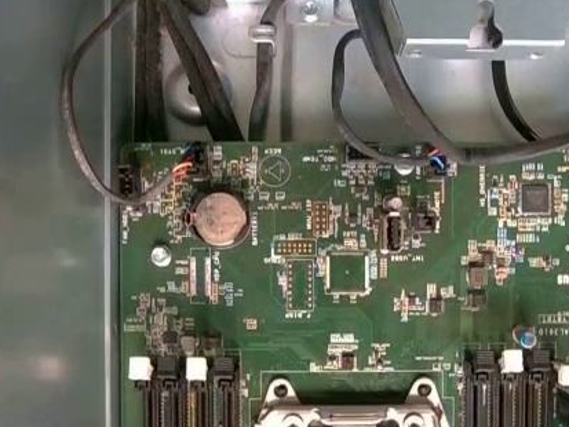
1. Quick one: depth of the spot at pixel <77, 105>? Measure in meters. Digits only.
0.191
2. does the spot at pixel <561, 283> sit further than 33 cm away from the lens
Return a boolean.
False
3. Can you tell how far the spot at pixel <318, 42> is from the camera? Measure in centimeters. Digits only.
23.1
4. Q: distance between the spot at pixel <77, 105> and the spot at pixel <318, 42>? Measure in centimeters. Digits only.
9.9
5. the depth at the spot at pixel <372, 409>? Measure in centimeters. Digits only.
20.2
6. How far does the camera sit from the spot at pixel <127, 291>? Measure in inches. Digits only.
8.5
